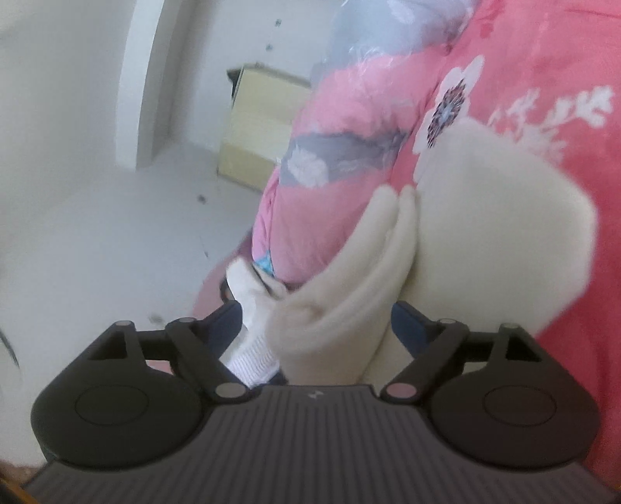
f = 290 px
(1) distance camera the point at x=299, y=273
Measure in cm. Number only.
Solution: 75.8
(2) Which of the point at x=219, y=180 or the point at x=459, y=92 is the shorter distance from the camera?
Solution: point at x=459, y=92
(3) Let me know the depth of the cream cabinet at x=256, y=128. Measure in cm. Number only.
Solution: 232.1
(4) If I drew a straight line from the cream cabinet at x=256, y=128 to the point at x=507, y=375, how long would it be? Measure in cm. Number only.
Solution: 253.4
